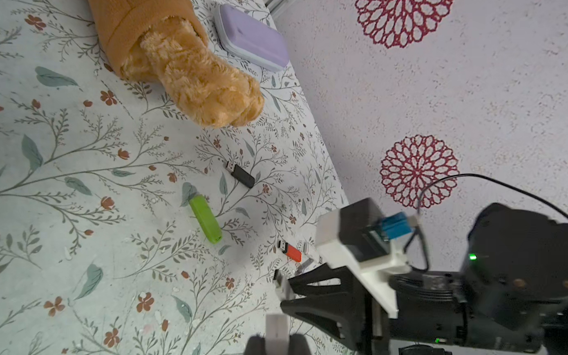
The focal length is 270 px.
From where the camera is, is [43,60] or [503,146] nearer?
[43,60]

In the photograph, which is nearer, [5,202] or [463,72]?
[5,202]

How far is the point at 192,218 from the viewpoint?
33.3cm

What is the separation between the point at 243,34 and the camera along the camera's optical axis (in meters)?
0.507

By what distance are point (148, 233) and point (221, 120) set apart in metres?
0.133

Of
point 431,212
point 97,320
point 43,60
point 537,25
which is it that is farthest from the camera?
point 431,212

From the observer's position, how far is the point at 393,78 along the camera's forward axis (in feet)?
2.230

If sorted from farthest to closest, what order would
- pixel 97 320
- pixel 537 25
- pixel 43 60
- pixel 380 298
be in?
pixel 537 25, pixel 43 60, pixel 97 320, pixel 380 298

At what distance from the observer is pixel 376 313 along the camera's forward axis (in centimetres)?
22.5

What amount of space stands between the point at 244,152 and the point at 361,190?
0.428 metres

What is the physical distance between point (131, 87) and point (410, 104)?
0.596 meters

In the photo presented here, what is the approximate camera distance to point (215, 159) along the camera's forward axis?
399mm

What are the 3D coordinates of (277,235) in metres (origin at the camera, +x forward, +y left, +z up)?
(0.446, 0.012, -0.090)

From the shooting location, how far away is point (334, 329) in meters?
0.253

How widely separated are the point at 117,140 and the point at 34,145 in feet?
0.228

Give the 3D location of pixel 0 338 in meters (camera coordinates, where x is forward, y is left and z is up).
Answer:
(0.179, 0.192, -0.103)

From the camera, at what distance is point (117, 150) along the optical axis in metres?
0.292

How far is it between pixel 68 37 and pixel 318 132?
1.718 feet

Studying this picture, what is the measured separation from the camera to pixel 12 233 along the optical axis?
205 millimetres

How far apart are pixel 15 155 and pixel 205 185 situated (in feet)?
0.606

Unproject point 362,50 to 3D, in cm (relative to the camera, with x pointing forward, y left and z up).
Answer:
(70.2, -19.4, 29.4)

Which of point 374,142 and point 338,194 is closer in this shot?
point 338,194

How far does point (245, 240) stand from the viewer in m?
0.388
